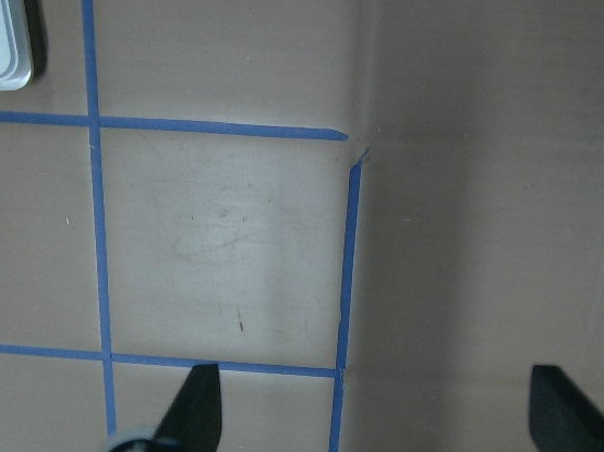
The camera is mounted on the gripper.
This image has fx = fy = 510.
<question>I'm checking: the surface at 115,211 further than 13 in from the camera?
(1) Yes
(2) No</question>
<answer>1</answer>
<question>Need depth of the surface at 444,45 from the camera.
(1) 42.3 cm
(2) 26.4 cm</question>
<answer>1</answer>
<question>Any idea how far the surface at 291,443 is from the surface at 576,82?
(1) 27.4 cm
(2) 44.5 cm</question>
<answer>2</answer>
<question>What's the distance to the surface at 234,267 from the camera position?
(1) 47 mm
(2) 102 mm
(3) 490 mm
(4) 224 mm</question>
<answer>3</answer>
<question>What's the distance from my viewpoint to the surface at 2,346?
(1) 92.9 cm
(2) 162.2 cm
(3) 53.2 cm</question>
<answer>3</answer>
